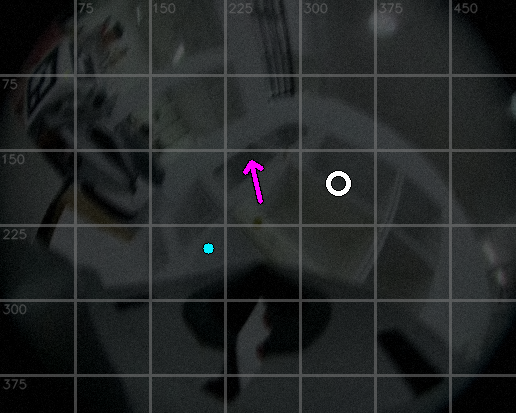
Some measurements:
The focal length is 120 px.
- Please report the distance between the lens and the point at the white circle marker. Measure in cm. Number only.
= 62.3
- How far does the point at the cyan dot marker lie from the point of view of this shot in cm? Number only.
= 42.3
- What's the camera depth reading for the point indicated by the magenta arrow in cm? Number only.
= 49.4
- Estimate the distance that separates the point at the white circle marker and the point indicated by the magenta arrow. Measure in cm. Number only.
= 50.7
